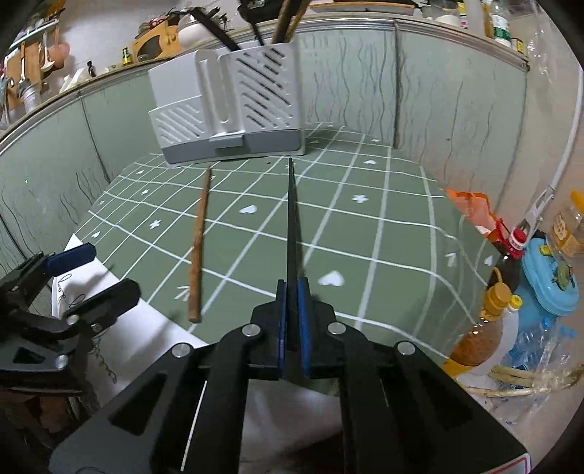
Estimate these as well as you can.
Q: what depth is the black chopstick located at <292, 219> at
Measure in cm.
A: 19.1
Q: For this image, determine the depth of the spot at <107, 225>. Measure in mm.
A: 230
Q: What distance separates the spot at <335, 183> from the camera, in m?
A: 0.240
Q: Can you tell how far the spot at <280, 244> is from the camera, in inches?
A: 7.0
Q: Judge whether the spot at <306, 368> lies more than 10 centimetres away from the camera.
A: No.
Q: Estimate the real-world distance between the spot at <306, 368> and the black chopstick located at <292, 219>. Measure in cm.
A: 13.7
